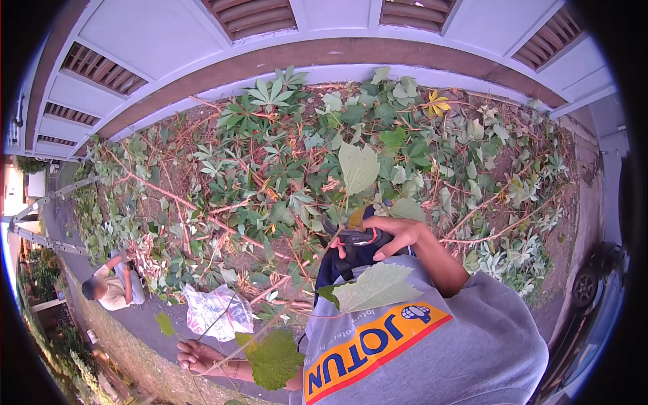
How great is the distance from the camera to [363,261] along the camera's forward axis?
1.215ft

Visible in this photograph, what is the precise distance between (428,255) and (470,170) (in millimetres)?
1194

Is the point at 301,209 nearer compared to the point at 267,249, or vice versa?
the point at 267,249

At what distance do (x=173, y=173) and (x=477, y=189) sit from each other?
2.41 m

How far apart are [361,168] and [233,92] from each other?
4.657 ft

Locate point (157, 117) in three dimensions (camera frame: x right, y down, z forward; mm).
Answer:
(-1481, -795, 1356)

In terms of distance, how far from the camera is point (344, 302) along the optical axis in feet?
0.72

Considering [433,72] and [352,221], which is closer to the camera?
[352,221]

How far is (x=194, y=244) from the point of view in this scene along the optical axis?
145.4 cm

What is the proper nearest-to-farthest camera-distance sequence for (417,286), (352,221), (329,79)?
1. (352,221)
2. (417,286)
3. (329,79)

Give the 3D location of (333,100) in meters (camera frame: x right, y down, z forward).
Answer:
(0.105, -0.725, 1.320)

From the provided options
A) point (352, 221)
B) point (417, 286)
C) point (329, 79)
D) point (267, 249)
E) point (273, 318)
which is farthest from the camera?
point (273, 318)

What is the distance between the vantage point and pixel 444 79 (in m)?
1.11

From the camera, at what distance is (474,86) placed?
1.07 m

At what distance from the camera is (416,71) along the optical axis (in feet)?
3.53

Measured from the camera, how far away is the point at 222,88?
1.23 meters

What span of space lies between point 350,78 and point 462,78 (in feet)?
2.81

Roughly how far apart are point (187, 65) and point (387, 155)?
138.6 centimetres

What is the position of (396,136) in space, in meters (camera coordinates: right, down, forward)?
(0.481, -0.416, 1.178)

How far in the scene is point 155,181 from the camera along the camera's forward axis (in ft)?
4.96

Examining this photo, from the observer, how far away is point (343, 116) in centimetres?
134.1

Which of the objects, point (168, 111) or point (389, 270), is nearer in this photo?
point (389, 270)

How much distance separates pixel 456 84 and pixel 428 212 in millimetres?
1029
